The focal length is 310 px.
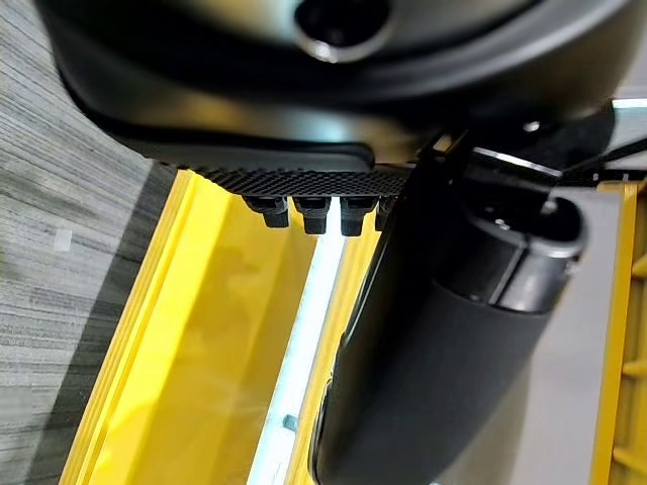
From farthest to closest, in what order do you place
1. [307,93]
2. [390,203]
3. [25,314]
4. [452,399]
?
[25,314], [390,203], [452,399], [307,93]

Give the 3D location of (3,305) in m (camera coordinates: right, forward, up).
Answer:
(-0.568, 0.511, -0.083)

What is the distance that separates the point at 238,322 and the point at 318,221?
2.041 ft

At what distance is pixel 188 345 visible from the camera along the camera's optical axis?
61.9 cm

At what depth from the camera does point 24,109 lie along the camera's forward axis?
48.7cm

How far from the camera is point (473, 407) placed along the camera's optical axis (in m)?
0.076

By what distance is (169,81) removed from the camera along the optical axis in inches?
2.02

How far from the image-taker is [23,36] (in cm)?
46.3

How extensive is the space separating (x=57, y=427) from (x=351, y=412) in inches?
32.85

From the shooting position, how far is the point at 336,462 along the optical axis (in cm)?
9.8

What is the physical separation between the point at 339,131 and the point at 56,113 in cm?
71.0

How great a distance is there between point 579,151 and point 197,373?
2.421ft

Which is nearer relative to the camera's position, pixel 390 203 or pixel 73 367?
pixel 390 203

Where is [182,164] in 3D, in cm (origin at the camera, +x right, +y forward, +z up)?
(-3.7, 7.3, 2.2)

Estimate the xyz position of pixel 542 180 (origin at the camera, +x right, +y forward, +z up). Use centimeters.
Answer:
(3.8, 5.8, 1.4)

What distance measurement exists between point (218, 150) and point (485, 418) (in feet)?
0.298

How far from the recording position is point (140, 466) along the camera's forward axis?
1.871 ft

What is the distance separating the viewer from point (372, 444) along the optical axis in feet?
0.294

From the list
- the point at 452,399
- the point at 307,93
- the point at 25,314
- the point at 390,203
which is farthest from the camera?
the point at 25,314

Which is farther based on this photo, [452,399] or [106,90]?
[452,399]

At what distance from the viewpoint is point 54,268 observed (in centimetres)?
56.5

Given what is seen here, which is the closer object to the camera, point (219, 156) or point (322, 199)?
point (219, 156)

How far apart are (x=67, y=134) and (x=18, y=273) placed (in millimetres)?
255
